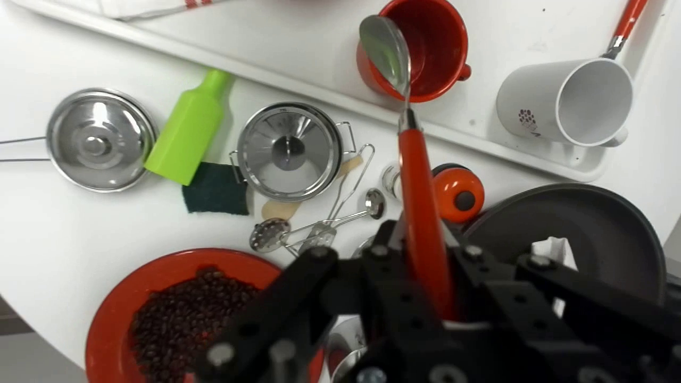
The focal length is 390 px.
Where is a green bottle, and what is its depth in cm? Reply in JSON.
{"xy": [183, 142], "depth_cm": 36.0}
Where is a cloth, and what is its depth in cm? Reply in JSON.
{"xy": [551, 248], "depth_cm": 48.2}
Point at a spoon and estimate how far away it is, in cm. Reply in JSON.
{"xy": [431, 272], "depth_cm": 12.3}
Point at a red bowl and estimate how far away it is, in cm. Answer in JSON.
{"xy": [109, 359], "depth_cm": 41.7}
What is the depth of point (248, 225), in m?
0.425
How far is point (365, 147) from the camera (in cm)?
42.6
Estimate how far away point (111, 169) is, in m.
0.366
